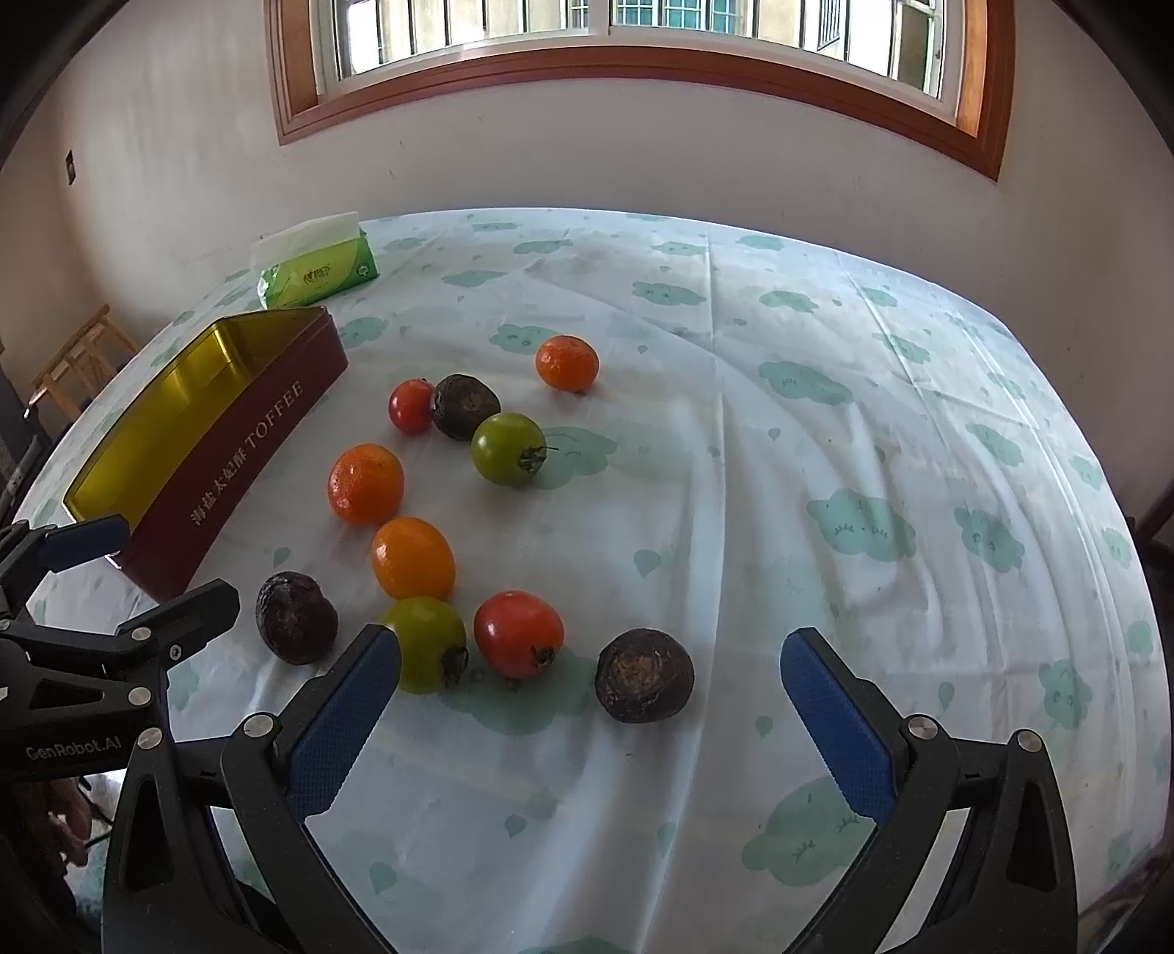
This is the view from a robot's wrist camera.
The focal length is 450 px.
**Question:** Answer right or left: where is the dark fruit at (646, 671) relative to the orange at (365, 485) in the photo?
**Answer:** right

**Question:** In screen terms, is the orange at (365, 485) up or down from the dark fruit at (646, 671)?
**Answer:** up

**Question:** Does the small red tomato at (515, 627) measure wider than 8 centimeters?
**Answer:** no

**Question:** If the small red tomato at (515, 627) had to go to where the orange at (365, 485) is, what would the move be in the camera's left/right, up/down and forward/back directions?
**Answer:** 7.9 centimeters to the left, then 5.1 centimeters up, then 4.1 centimeters forward

